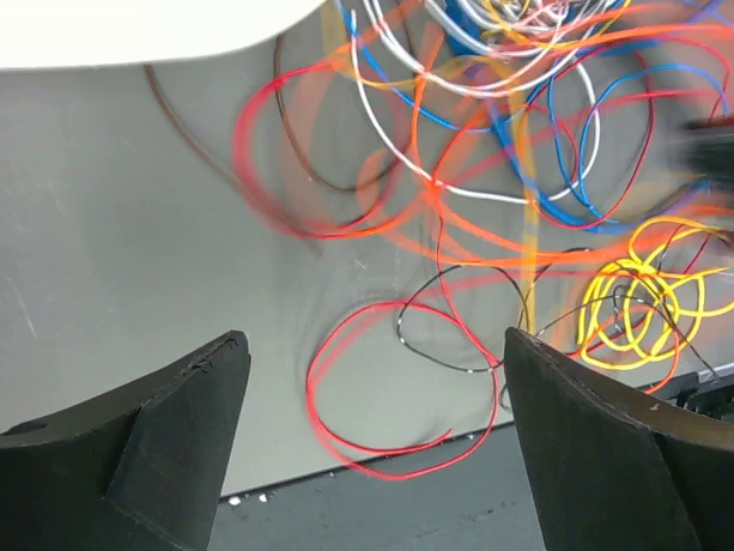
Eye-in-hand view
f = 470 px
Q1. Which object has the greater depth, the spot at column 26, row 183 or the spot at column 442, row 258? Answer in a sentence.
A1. In this photo, of the spot at column 26, row 183 and the spot at column 442, row 258, the more distant one is the spot at column 442, row 258.

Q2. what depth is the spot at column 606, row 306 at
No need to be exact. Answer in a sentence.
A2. Looking through the camera, the spot at column 606, row 306 is about 0.31 meters away.

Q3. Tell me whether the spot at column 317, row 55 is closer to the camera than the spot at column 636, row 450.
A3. No

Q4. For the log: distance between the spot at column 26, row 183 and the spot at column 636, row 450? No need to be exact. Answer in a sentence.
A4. The actual distance between the spot at column 26, row 183 and the spot at column 636, row 450 is close to 0.23 meters.

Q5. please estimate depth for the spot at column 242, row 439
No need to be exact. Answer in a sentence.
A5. The spot at column 242, row 439 has a depth from the camera of 0.25 meters.

